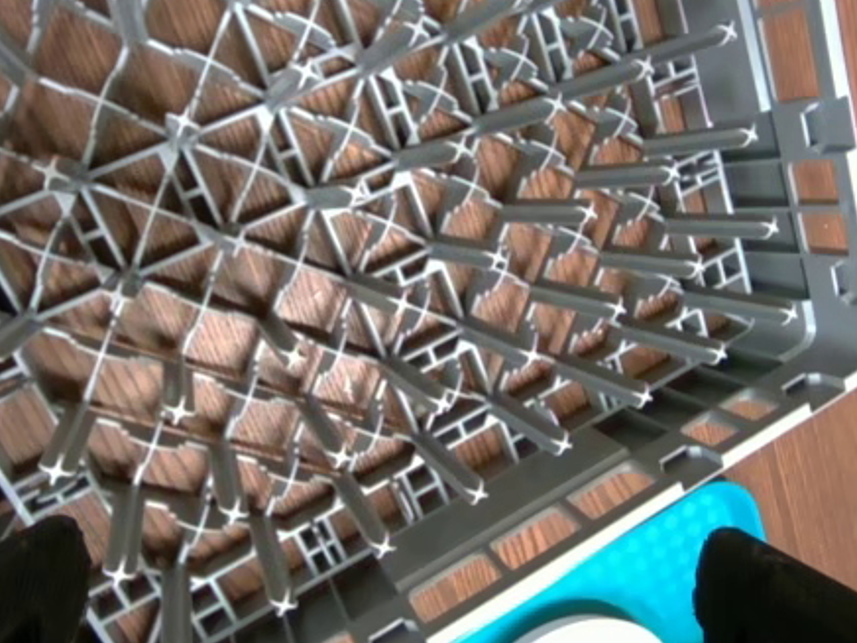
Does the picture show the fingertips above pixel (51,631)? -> Yes
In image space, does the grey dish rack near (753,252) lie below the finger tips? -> No
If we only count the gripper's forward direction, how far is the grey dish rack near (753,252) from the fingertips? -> Around 336 millimeters
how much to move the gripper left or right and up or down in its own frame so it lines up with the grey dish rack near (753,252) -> 242 millimeters to the right; 72 millimeters down
